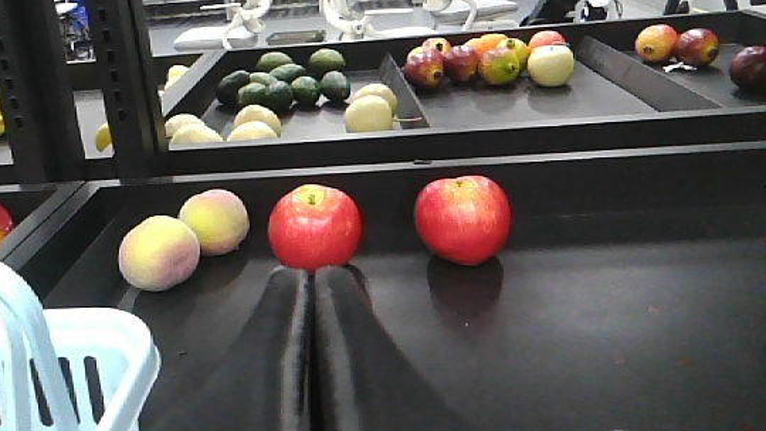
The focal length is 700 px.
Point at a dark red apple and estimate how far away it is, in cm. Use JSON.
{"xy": [698, 43], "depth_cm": 133.0}
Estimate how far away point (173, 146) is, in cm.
96.0
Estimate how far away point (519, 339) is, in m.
0.602
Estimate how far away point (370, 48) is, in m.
1.587
